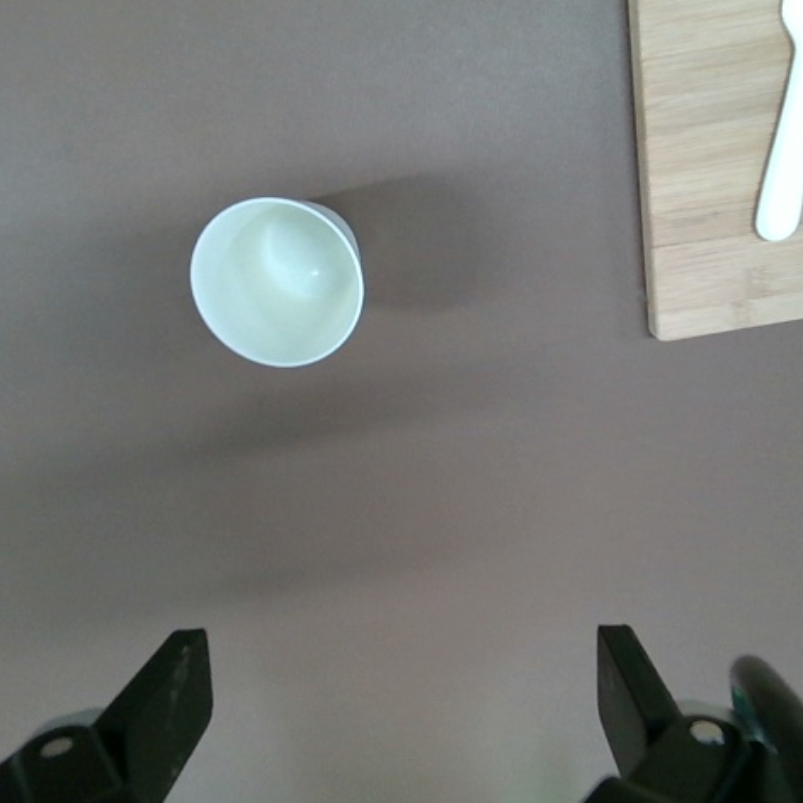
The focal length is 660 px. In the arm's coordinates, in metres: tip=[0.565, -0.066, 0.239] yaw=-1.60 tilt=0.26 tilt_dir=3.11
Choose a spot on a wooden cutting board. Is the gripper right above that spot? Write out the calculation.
Wooden cutting board: pixel (711, 45)
Spot straight below the gripper: (422, 349)
Gap right in the picture ≈ 0.145 m
Gap up in the picture ≈ 0.157 m
Picture right, in the arm's axes = (cos(yaw), sin(yaw)) = (cos(-1.60), sin(-1.60)) = (-0.029, -1.000)
Picture up, in the arm's axes = (-sin(yaw), cos(yaw)) = (1.000, -0.029)
Move = gap right * picture right + gap up * picture up = 0.145 * (-0.029, -1.000) + 0.157 * (1.000, -0.029) = (0.153, -0.150) m
Goal = tip + move = (0.565, -0.066) + (0.153, -0.150) = (0.718, -0.216) m
Length of the move = sqrt(0.153^2 + (-0.150)^2) = 0.214 m
Lined up (within 0.02 m)? 0.214 >= 0.02, so no
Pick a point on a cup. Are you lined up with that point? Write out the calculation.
Cup: pixel (274, 271)
Spot straight below the gripper: (422, 349)
Gap right in the picture ≈ -0.081 m
Gap up in the picture ≈ 0.048 m
Picture right, in the arm's axes = (cos(yaw), sin(yaw)) = (cos(-1.60), sin(-1.60)) = (-0.029, -1.000)
Picture up, in the arm's axes = (-sin(yaw), cos(yaw)) = (1.000, -0.029)
Move = gap right * picture right + gap up * picture up = -0.081 * (-0.029, -1.000) + 0.048 * (1.000, -0.029) = (0.050, 0.080) m
Goal = tip + move = (0.565, -0.066) + (0.050, 0.080) = (0.615, 0.014) m
Length of the move = sqrt(0.050^2 + 0.080^2) = 0.094 m
Lined up (within 0.02 m)? 0.094 >= 0.02, so no
